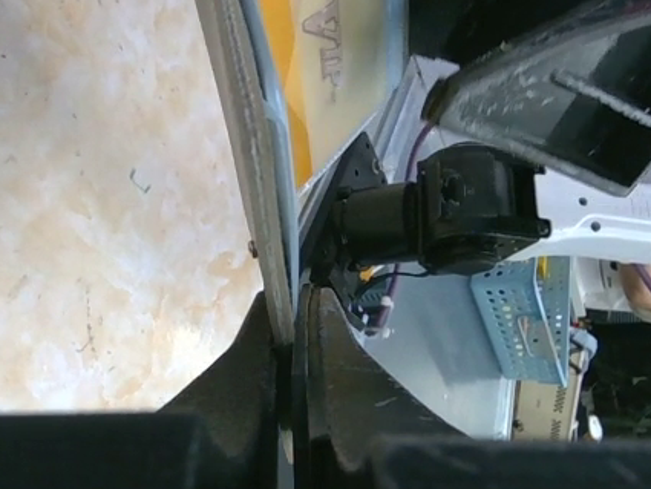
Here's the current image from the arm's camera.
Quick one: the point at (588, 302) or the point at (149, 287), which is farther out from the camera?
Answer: Between the point at (149, 287) and the point at (588, 302), the one lying at greater depth is the point at (588, 302).
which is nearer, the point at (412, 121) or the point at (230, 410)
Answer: Depth-wise, of the point at (412, 121) and the point at (230, 410), the nearer is the point at (230, 410).
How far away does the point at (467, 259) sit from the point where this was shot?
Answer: The distance from the camera to the point at (467, 259) is 45.8cm.
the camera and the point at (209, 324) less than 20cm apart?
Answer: No
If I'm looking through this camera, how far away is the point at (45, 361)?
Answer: From the lens, the point at (45, 361) is about 27.8cm away.
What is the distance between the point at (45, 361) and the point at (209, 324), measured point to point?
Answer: Measured point to point, the point at (45, 361) and the point at (209, 324) are 11.6cm apart.
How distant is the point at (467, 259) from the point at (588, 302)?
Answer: From the point at (588, 302) to the point at (467, 259) it is 116.0cm.
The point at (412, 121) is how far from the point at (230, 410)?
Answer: The actual distance between the point at (230, 410) and the point at (412, 121) is close to 66.1cm.
